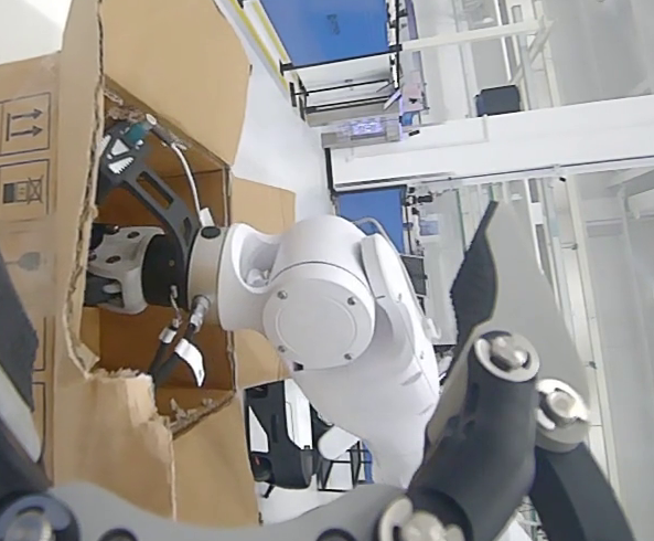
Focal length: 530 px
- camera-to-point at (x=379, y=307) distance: 0.38m
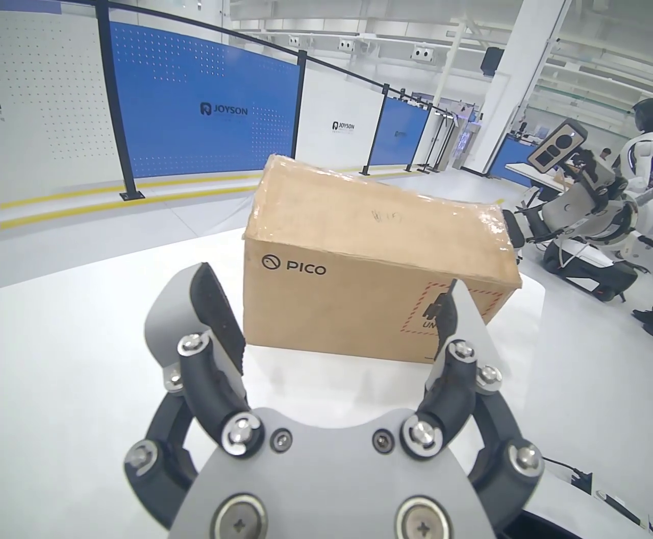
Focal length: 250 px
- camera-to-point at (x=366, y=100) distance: 2.80m
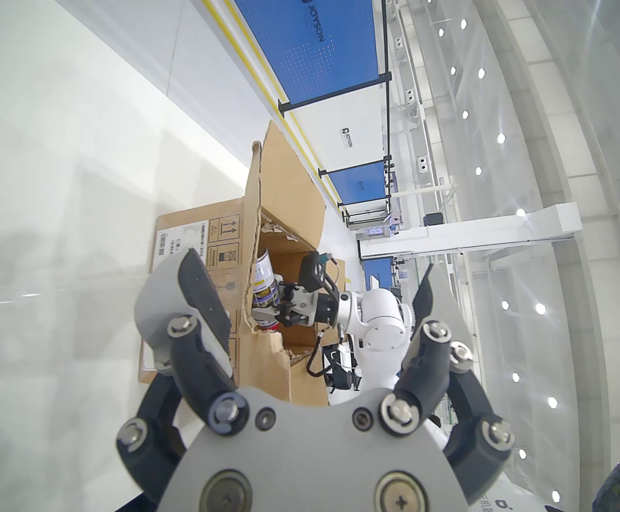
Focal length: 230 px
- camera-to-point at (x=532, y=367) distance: 4.89m
